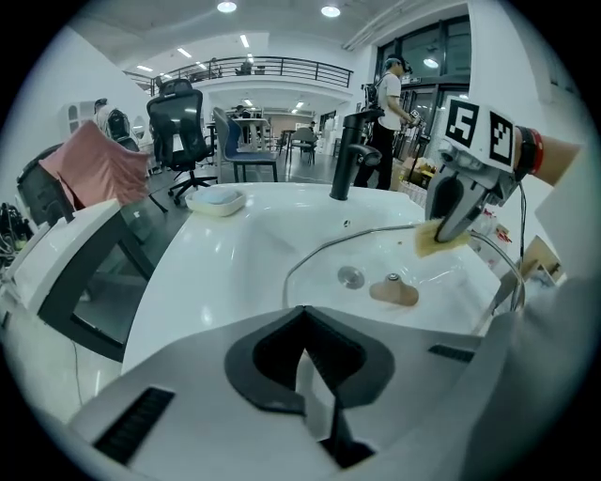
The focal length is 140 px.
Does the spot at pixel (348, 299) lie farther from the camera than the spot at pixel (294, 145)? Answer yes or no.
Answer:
no
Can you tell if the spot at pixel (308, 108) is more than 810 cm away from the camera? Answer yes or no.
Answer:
no
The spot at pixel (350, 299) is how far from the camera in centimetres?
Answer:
24.0 cm
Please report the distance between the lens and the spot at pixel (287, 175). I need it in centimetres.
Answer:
209.9 cm
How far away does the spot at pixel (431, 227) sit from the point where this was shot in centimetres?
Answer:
16.6 cm
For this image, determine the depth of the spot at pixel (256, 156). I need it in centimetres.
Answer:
97.4 cm
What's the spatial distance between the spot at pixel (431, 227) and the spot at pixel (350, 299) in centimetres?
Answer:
17.9 cm
